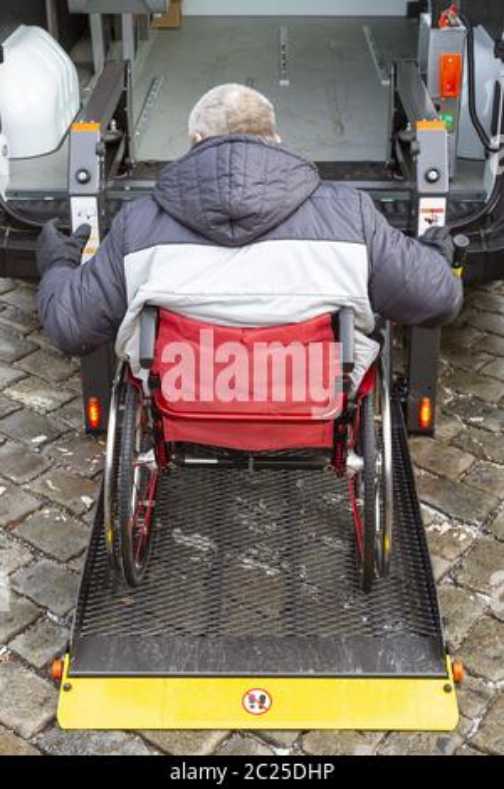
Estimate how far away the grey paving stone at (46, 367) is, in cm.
484.6
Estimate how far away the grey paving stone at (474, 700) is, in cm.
317.4
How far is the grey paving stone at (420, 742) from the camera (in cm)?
301.4
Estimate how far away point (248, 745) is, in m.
3.021
